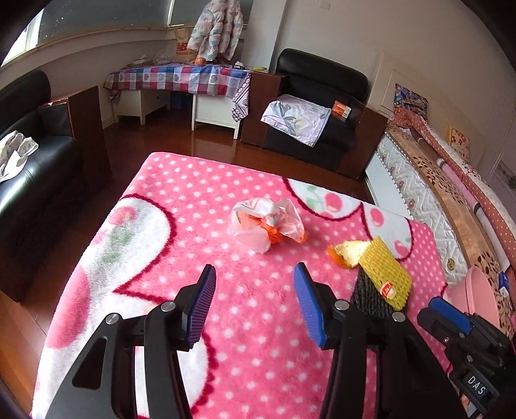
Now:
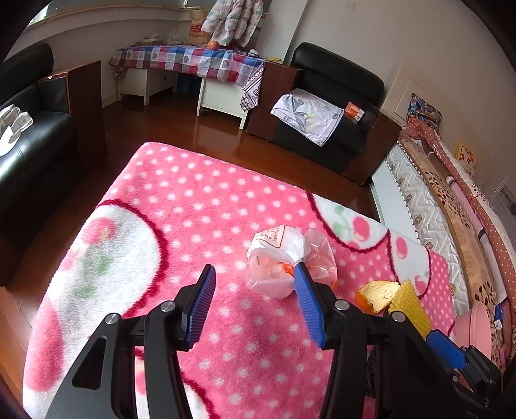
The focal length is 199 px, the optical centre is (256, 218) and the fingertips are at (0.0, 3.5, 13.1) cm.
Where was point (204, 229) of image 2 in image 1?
[202, 209]
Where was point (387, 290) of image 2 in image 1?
[361, 249]
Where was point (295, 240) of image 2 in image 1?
[266, 205]
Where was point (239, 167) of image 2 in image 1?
[227, 164]
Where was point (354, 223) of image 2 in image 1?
[326, 198]
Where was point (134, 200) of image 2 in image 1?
[148, 193]
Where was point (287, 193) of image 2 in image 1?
[266, 179]
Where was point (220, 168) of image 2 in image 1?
[212, 166]
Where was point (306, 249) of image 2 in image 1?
[275, 210]
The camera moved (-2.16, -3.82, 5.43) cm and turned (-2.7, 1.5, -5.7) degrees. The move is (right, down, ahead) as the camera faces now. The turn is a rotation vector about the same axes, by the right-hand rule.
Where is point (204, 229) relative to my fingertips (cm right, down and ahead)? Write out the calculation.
In image 1: (202, 209)
Lens distortion: small
Without the rotation = (202, 209) rotated by (2.7, -1.5, 5.7) degrees = (198, 194)
Disparity in y = 194 - 229 = -35 px
Pixels from centre = 194 - 218 = -24 px
Depth = (focal length * move down - pixels from centre * move ahead) / disparity = (199 * (-3.82) - (-24) * 5.43) / (-35) = (-760.18 - (-130.32)) / (-35) = -629.86 / (-35) = 18.0 cm
Right of the camera = (x - centre x) * depth / focal length = (204 - 256) * 18.0 / 199 = -4.7 cm
Down from the camera = (y - centre y) * depth / focal length = (229 - 218) * 18.0 / 199 = 1.0 cm
Offset = (right, down, depth) - fingertips = (-4.7, 1.0, 18.0) - (0.0, 3.5, 13.1) = (-4.7, -2.5, 4.9) cm
Between the fingers? no
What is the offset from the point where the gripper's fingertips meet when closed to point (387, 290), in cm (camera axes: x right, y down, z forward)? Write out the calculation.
In image 1: (361, 249)
Lens distortion: too large to triangulate
Depth by eye ≈ 16.4 cm
Right of the camera ≈ 13.6 cm
Down from the camera ≈ 7.5 cm
Offset = (right, down, depth) - fingertips = (13.6, 7.5, 16.4) - (0.0, 3.5, 13.1) = (13.6, 4.0, 3.3) cm
Between the fingers? no
